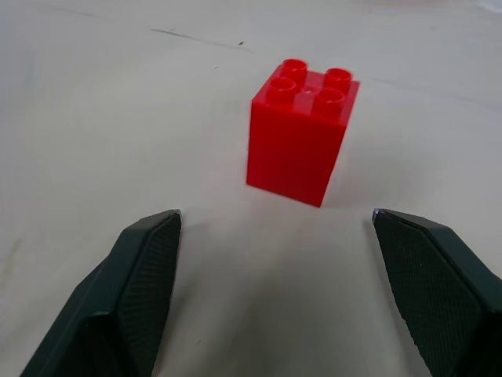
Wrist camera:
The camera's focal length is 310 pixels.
Depth reading at the red cube? Report lengths in centimeters. Answer in a sentence. The distance from the camera to the red cube is 9.5 centimetres.
how big is the red cube lengthwise
Report lengths in centimeters. Answer in a sentence. Judging from the image, the red cube is about 4.4 centimetres long.
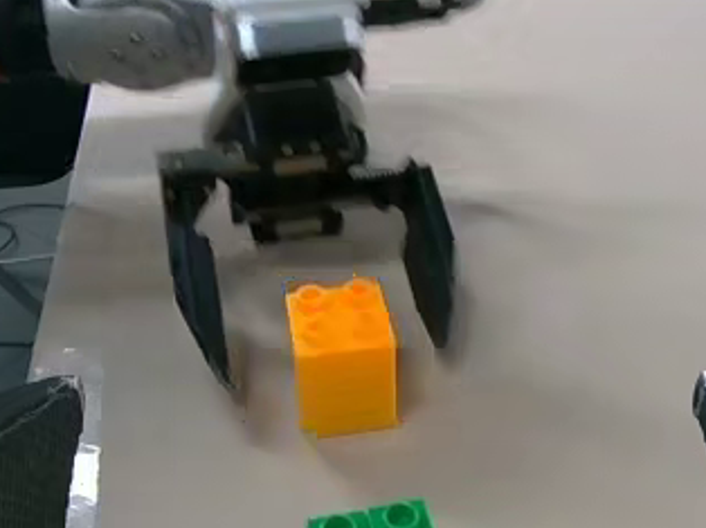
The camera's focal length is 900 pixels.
Depth reading at the orange-yellow cube? Report lengths in centimeters. Answer in a sentence. The distance from the camera to the orange-yellow cube is 26.3 centimetres.
how big is the orange-yellow cube lengthwise
Report lengths in centimeters. Answer in a sentence. Judging from the image, the orange-yellow cube is about 4.6 centimetres long.
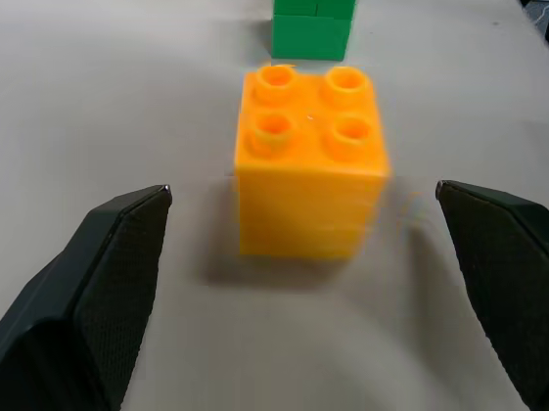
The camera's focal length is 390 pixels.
Depth reading at the orange-yellow cube? Report lengths in centimeters. Answer in a sentence. The distance from the camera to the orange-yellow cube is 8.0 centimetres.
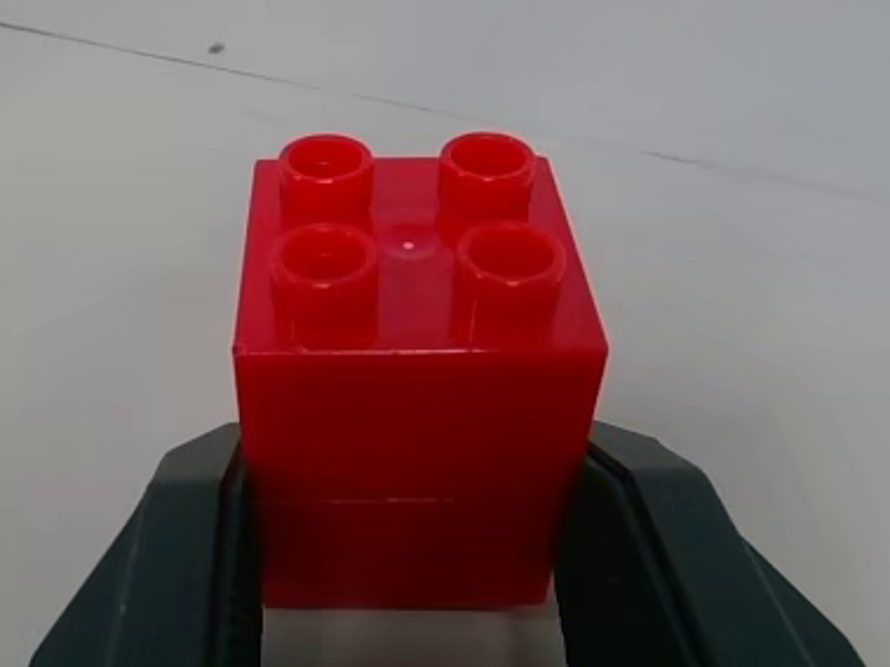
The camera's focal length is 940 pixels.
Depth reading at the red cube? Report lengths in centimeters. Answer in a sentence. The distance from the camera to the red cube is 7.5 centimetres.
